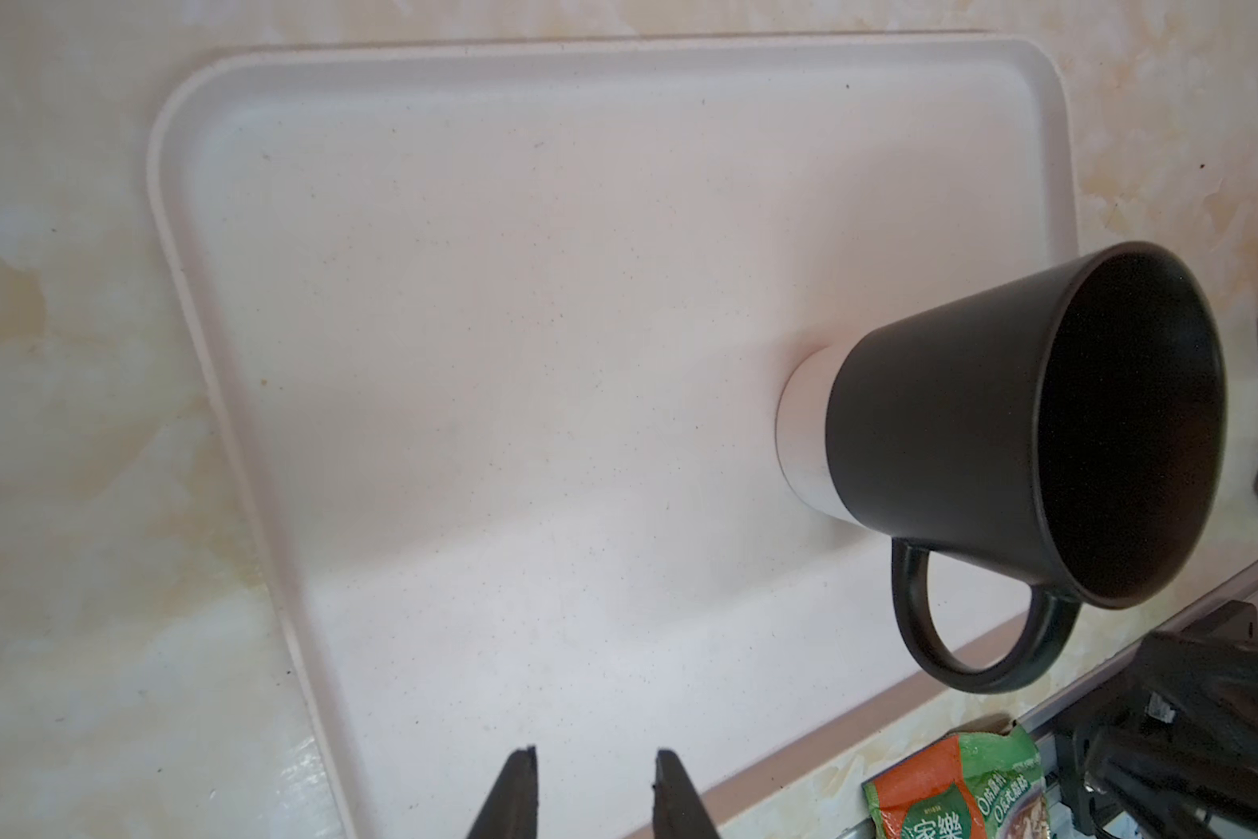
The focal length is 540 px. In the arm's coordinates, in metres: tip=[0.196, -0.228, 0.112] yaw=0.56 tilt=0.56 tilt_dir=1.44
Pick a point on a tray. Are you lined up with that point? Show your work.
Tray: pixel (517, 264)
Going straight down, the gripper lands at: (493, 613)
Error right in the image ≈ 0.009 m
Error up in the image ≈ 0.111 m
Image right, in the arm's axes = (cos(yaw), sin(yaw)) = (cos(0.56), sin(0.56)) = (0.847, 0.531)
Image up, in the arm's axes = (-sin(yaw), cos(yaw)) = (-0.531, 0.847)
Move = error right × image right + error up × image up = 0.009 × (0.847, 0.531) + 0.111 × (-0.531, 0.847) = (-0.051, 0.099) m
New position = tip + move = (0.196, -0.228) + (-0.051, 0.099) = (0.145, -0.129) m
Distance to move = √((-0.051)² + 0.099²) = 0.111 m
Lined up (within 0.02 m)? 0.111 ≥ 0.02, so no
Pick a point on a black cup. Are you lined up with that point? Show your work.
Black cup: pixel (1012, 430)
Going straight down, the gripper lands at: (493, 613)
Error right in the image ≈ 0.103 m
Error up in the image ≈ 0.057 m
Image right, in the arm's axes = (cos(yaw), sin(yaw)) = (cos(0.56), sin(0.56)) = (0.847, 0.531)
Image up, in the arm's axes = (-sin(yaw), cos(yaw)) = (-0.531, 0.847)
Move = error right × image right + error up × image up = 0.103 × (0.847, 0.531) + 0.057 × (-0.531, 0.847) = (0.057, 0.103) m
New position = tip + move = (0.196, -0.228) + (0.057, 0.103) = (0.253, -0.125) m
Distance to move = √(0.057² + 0.103²) = 0.118 m
Lined up (within 0.02 m)? 0.118 ≥ 0.02, so no
